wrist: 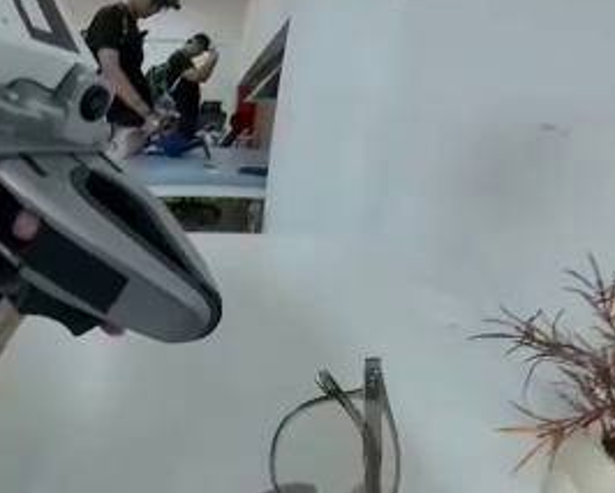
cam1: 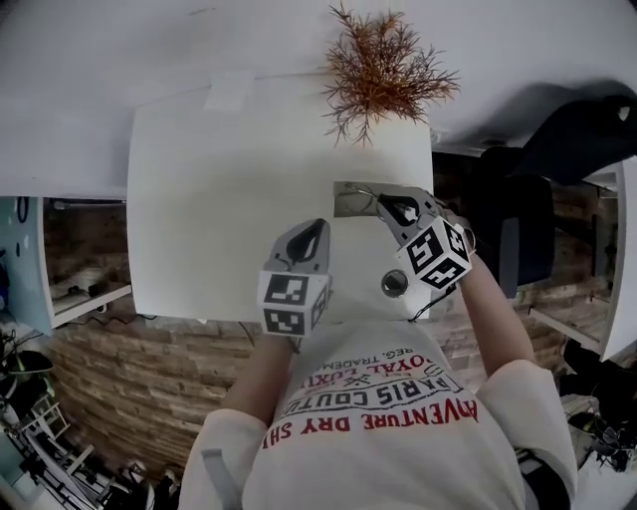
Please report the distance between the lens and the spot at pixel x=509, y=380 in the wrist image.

Approx. 0.326 m.

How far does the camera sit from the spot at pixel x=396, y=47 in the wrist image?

Approx. 0.715 m.

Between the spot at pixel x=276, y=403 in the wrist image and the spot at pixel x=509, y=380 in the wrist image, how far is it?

Approx. 0.260 m.

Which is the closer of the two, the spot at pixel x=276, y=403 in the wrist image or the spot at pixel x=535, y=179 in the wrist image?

The spot at pixel x=276, y=403 in the wrist image.

